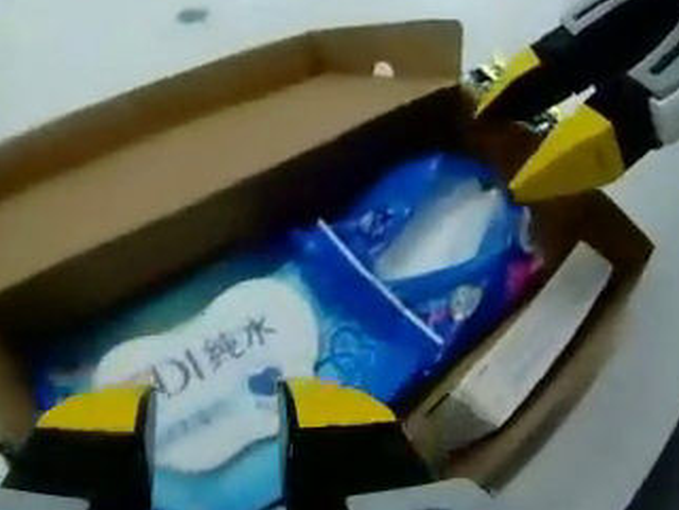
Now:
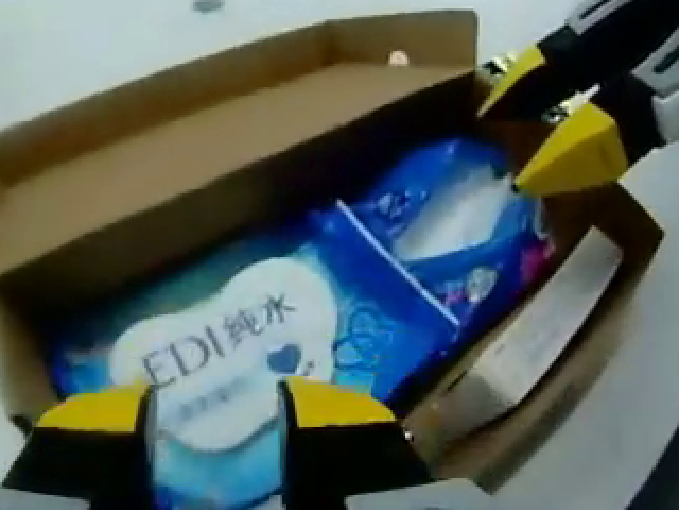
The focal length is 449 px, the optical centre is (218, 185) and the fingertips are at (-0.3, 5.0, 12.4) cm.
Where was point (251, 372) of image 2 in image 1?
[232, 394]
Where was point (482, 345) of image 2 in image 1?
[466, 364]
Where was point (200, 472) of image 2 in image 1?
[182, 493]
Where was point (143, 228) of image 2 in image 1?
[128, 247]
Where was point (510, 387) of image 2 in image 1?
[493, 409]
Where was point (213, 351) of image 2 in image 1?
[193, 374]
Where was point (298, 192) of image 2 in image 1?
[284, 208]
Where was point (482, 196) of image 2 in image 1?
[468, 210]
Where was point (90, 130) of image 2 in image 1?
[74, 146]
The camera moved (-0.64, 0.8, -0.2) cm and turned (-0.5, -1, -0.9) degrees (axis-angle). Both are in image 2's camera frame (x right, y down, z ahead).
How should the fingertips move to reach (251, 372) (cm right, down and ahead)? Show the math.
Match in image 1: (232, 394)
Lens distortion: too large to triangulate
Depth ≈ 18.5 cm
Right of the camera ≈ 1.5 cm
Down from the camera ≈ 8.2 cm
From the fingertips = (right, down, depth) - fingertips = (1.5, 8.2, 18.5) - (-0.3, 5.0, 12.4) = (1.8, 3.2, 6.1) cm
Is that point where the fingertips would close? no
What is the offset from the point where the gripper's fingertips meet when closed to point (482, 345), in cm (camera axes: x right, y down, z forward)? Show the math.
Match in image 1: (466, 364)
Lens distortion: too large to triangulate
Depth ≈ 20.1 cm
Right of the camera ≈ 14.3 cm
Down from the camera ≈ 8.6 cm
From the fingertips = (right, down, depth) - fingertips = (14.3, 8.6, 20.1) - (-0.3, 5.0, 12.4) = (14.6, 3.6, 7.7) cm
Is that point where the fingertips would close? no
